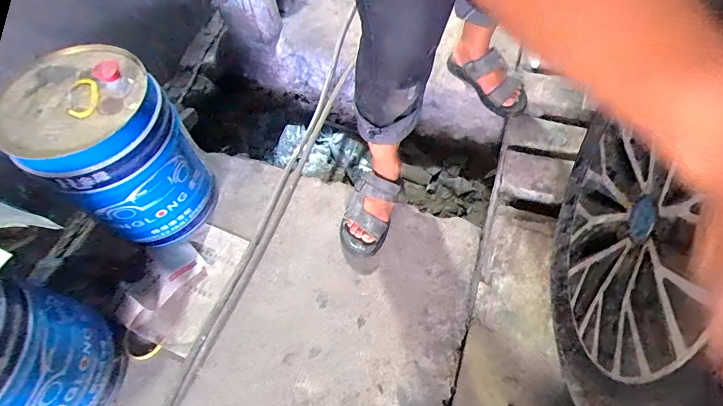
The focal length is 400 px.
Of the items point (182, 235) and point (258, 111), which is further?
point (258, 111)

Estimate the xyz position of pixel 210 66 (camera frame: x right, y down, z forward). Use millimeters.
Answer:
(-460, -417, 1225)

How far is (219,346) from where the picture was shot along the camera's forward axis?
0.804m

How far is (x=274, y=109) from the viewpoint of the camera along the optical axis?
55.30 inches

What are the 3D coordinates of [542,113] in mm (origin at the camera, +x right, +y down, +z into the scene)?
(466, -230, 1031)

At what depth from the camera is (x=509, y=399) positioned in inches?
28.77

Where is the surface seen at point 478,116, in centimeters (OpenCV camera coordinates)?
(32.9, -24.2, 112.8)

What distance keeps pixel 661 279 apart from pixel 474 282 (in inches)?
16.20

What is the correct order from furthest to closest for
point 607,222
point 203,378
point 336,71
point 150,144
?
point 336,71
point 203,378
point 150,144
point 607,222

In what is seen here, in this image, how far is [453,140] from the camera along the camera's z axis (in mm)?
1251

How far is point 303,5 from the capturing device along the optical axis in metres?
1.270

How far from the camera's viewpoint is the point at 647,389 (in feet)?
1.444

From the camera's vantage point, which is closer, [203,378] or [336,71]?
[203,378]

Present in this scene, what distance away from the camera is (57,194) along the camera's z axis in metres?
0.685

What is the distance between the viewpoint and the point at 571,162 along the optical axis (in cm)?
94.4

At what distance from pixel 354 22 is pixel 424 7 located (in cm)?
76.2

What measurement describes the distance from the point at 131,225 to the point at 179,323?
0.223m

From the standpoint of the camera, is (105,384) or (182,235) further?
(182,235)

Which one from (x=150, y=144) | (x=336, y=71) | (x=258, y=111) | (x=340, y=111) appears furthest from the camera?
(x=258, y=111)

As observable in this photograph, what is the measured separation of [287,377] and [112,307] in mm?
385

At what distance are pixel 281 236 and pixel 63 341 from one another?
433mm

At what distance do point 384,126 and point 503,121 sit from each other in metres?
0.538

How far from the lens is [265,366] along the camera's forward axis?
0.784 metres
